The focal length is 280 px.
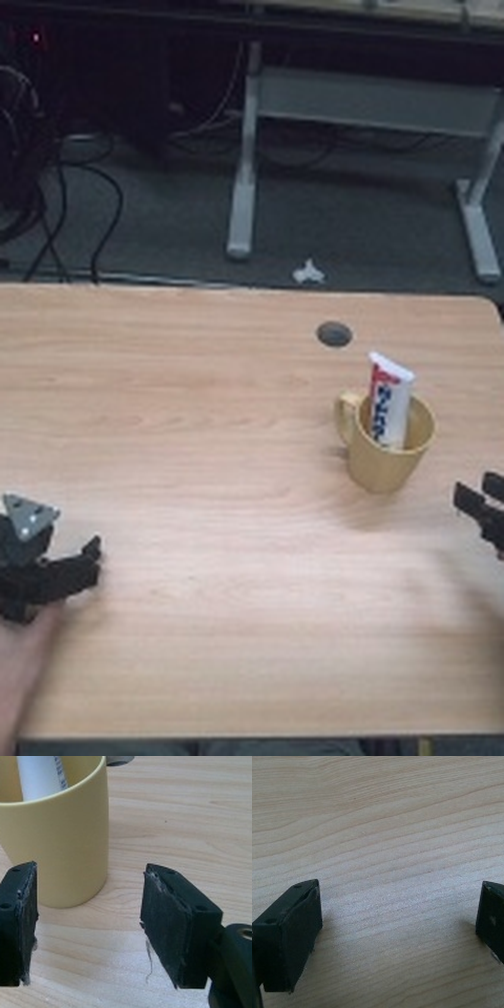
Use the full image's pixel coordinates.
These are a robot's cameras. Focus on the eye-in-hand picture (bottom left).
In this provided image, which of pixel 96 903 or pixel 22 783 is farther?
pixel 96 903

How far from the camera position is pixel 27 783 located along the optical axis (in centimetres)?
16.1

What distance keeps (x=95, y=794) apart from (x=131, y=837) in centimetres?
11.3

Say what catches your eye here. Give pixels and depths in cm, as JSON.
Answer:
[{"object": "white tube", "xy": [36, 757], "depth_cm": 15.4}, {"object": "counter", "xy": [245, 805], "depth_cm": 28.9}, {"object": "yellow cup", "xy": [53, 824], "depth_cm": 14.7}]

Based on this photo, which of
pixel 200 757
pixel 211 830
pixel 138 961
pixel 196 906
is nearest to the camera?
pixel 196 906

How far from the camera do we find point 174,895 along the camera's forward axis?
3.41 inches

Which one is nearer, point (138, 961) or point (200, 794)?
point (138, 961)

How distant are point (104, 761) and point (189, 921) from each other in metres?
0.116

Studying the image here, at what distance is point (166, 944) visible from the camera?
0.298ft

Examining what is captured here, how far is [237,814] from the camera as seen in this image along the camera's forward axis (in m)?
0.280

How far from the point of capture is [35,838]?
0.151 meters

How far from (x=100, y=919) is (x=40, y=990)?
0.214 feet

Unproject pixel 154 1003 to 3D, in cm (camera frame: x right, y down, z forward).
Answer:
(1.5, 7.0, 16.9)

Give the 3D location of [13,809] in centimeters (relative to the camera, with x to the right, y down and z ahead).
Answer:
(-5.7, -3.8, 13.4)

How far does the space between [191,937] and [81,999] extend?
4.55 inches

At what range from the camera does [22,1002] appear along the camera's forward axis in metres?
0.167

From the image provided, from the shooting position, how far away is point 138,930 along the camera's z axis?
7.88 inches

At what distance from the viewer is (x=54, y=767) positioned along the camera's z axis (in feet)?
0.526
